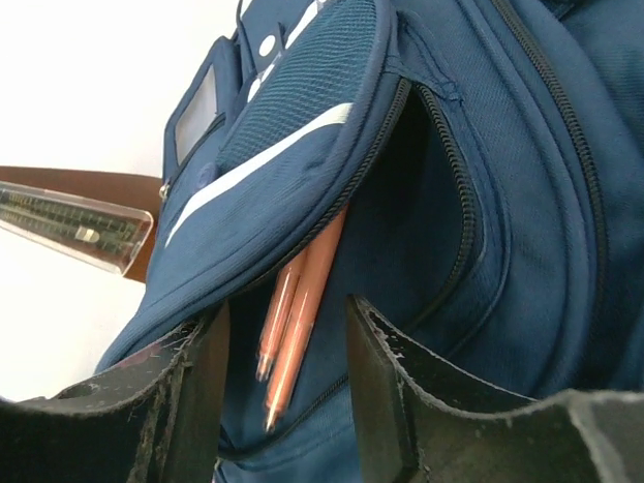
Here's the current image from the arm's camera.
How far is the pencils at (301,311) from me, looking through this camera?
1. 0.096 meters
2. 0.172 meters
2
Determine whether the point at (313,445) or the point at (64,57) is closer to the camera.
1. the point at (64,57)
2. the point at (313,445)
2
Is the point at (334,179) nearer the camera than the point at (150,109), or is it the reverse?
1. the point at (334,179)
2. the point at (150,109)
1
Which is the closer of the two, the point at (411,361) or the point at (2,300)?
1. the point at (411,361)
2. the point at (2,300)
1
What's the z-distance of the point at (317,71) from the camera?
1. 0.153 meters
2. 0.224 meters
1
How long would a straight line from the point at (2,300) to the pencils at (301,311) be?
1. 0.555 meters
2. 0.373 meters
3. 0.825 meters
1
Please determine how far apart the point at (317,71) and the point at (313,445) are.
1. 0.142 meters
2. 0.227 meters
1
distance the point at (150,109) and the point at (64,57)
1. 0.248 meters
2. 0.123 meters
3. 0.061 meters
4. 0.030 meters
2
